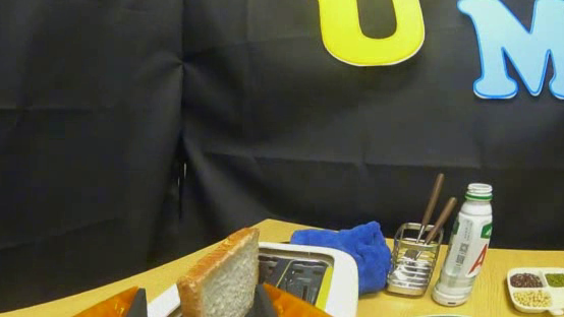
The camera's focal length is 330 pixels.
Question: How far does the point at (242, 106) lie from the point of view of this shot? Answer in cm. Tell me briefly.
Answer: Depth: 94.9cm.

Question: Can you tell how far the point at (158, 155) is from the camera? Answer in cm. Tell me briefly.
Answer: Approximately 95.4cm.

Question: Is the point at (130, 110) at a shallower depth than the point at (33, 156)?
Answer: nope

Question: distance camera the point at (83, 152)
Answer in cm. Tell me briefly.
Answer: I'd say 72.4cm.

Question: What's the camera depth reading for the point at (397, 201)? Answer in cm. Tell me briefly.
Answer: Estimated at 78.3cm.

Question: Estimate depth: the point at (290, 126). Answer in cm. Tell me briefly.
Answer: 89.4cm from the camera.

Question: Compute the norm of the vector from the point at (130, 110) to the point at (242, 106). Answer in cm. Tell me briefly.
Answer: Roughly 32.1cm in a straight line.

